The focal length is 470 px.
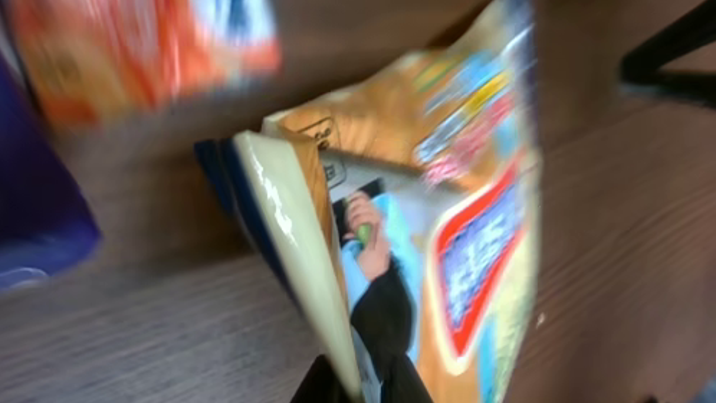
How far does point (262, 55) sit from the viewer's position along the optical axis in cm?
14.6

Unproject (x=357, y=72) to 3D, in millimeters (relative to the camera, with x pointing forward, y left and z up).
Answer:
(195, 0, 53)

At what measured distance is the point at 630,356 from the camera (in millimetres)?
399

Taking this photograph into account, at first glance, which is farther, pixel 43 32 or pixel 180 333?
pixel 180 333

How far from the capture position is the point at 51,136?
0.141 meters

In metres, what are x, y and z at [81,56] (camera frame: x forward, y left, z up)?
(0.116, 0.069, 0.036)

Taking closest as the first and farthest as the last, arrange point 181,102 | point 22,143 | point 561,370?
point 22,143
point 181,102
point 561,370

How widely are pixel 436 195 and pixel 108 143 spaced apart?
0.127m

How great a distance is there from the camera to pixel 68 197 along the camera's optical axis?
10.2cm

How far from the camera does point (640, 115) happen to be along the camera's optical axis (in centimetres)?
32.5

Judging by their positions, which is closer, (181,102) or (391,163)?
(181,102)

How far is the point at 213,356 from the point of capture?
0.185 m

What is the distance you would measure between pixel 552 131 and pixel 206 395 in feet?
0.757

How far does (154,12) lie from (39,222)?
0.204 ft

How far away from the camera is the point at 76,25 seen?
0.113 m

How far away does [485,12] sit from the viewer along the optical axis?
0.226m

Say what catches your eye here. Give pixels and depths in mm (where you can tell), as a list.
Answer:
- wood desk (111, 373): 164 mm
- snack packet (469, 243)

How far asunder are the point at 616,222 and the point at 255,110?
0.924 ft
